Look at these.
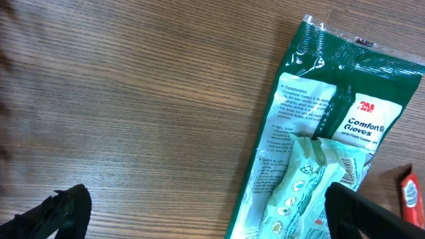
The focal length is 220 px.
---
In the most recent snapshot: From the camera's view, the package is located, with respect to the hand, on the right.
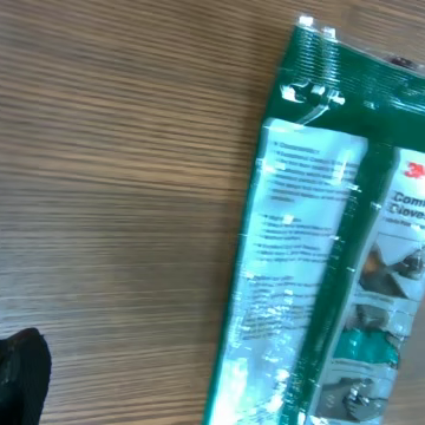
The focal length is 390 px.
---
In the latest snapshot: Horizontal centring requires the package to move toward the left.
